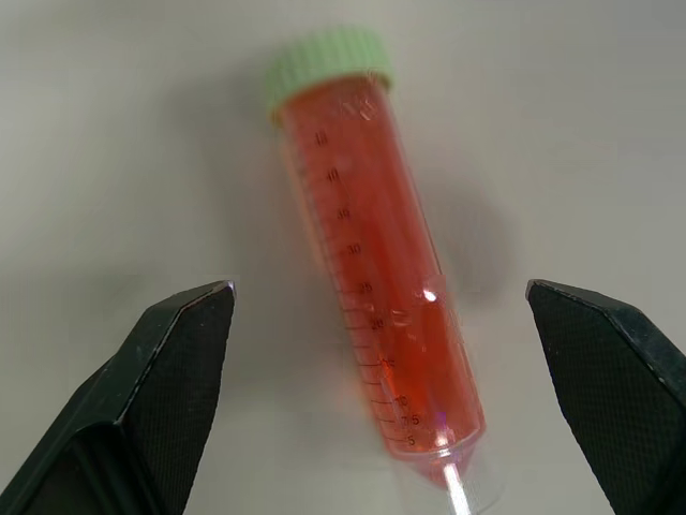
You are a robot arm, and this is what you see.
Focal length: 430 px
**Question:** How much distance separates the camera from point (367, 140)? Roughly is fine. Use a full sentence.
**Answer:** Along the camera's viewing axis, point (367, 140) is 11 cm out.

**Question:** How much distance separates the camera from the red test tube @ (375, 268)? Roughly is fine. Use a full sentence.
**Answer:** Along the camera's viewing axis, the red test tube @ (375, 268) is 10 cm out.

**Question:** How much distance separates the camera from point (337, 231)? Roughly is fine. Use a full sentence.
**Answer:** Along the camera's viewing axis, point (337, 231) is 11 cm out.

**Question:** How much distance separates the camera from point (351, 325)? Roughly is fine. Use a full sentence.
**Answer:** Along the camera's viewing axis, point (351, 325) is 11 cm out.

**Question:** How much distance separates the camera from point (562, 336)? Roughly is fine. Use a full sentence.
**Answer:** Along the camera's viewing axis, point (562, 336) is 9 cm out.

**Question:** How much distance separates the camera from point (436, 409)? Roughly is fine. Use a full sentence.
**Answer:** Along the camera's viewing axis, point (436, 409) is 11 cm out.

